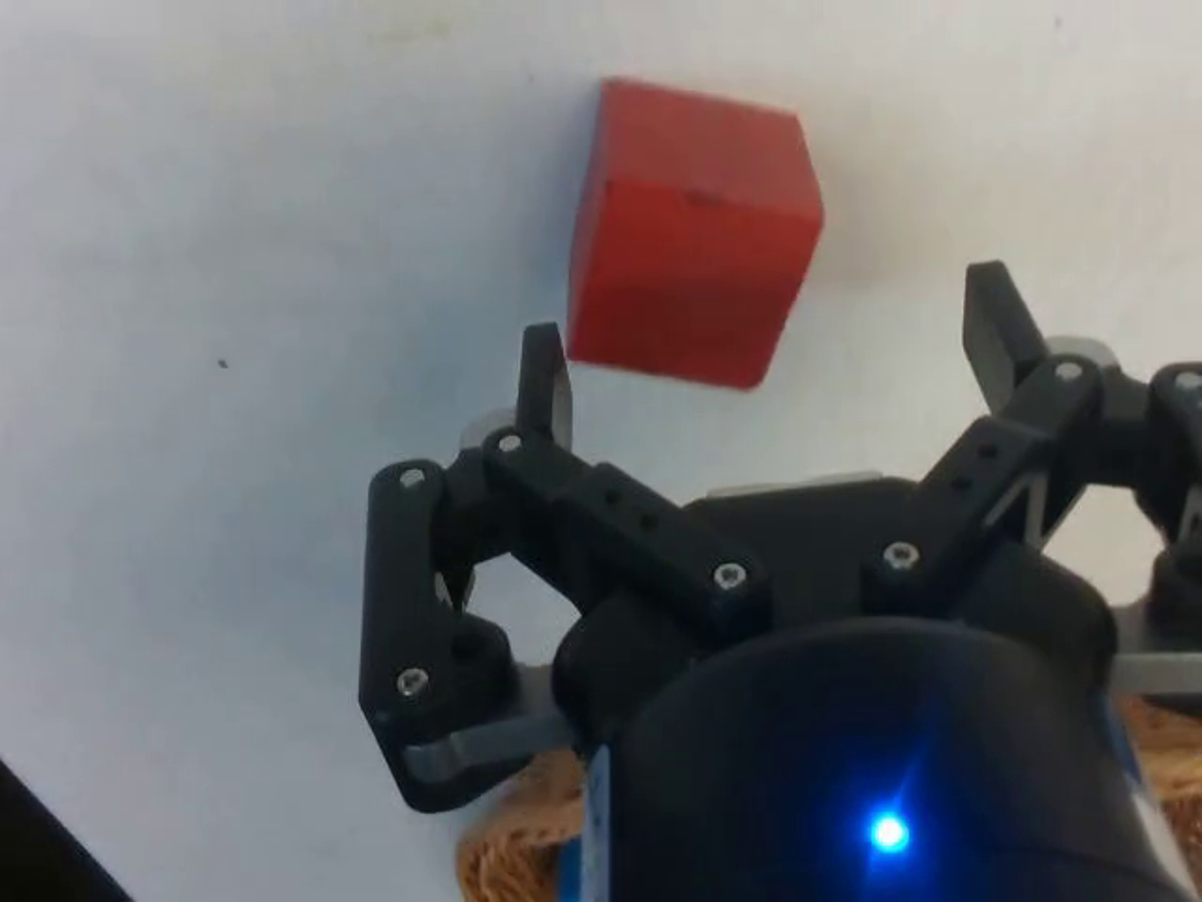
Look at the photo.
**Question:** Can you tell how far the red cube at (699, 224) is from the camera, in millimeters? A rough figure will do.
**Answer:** 244 millimetres

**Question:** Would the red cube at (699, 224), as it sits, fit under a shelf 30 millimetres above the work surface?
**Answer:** No

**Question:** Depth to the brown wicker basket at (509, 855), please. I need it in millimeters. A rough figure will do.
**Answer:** 410 millimetres

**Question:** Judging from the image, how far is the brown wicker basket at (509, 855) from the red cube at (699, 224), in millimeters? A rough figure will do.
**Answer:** 258 millimetres

